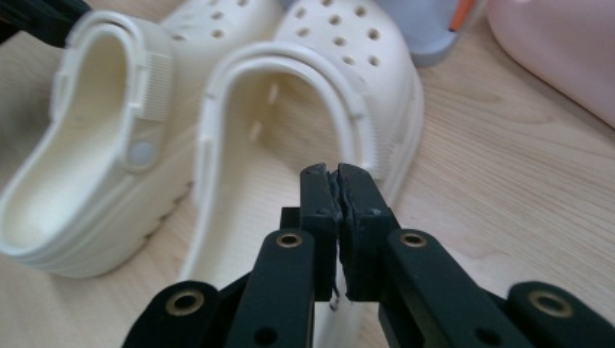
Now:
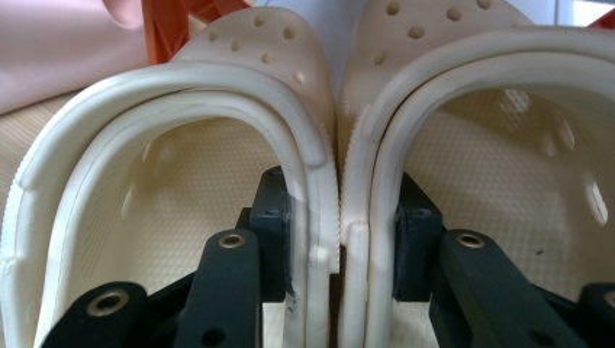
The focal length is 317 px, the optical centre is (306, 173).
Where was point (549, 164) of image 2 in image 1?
out of view
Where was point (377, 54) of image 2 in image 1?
out of view
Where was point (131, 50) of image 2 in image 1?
out of view
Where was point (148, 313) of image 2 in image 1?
on the gripper
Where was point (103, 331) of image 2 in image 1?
on the gripper
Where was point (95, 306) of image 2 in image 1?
on the gripper
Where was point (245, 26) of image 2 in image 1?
out of view
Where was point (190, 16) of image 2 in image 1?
out of view
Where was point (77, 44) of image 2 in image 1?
out of view
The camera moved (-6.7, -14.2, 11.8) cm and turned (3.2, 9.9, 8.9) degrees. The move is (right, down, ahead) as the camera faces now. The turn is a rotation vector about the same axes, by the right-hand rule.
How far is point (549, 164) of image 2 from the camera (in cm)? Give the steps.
Same point in image 1: out of view, so can't triangulate
Estimated depth ~ 14.1 cm
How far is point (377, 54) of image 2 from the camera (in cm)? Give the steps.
Same point in image 1: out of view, so can't triangulate
Estimated depth ~ 11.9 cm
